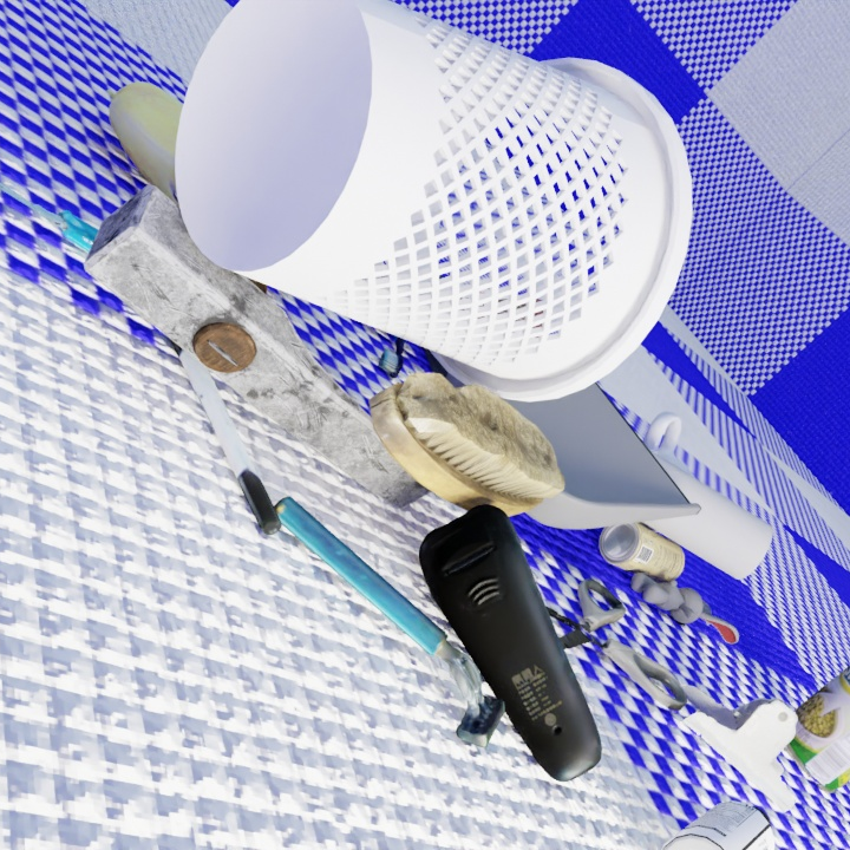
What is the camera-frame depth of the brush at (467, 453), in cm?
59.6
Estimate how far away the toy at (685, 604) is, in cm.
86.8
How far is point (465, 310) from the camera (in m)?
0.84
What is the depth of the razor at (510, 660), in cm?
55.0
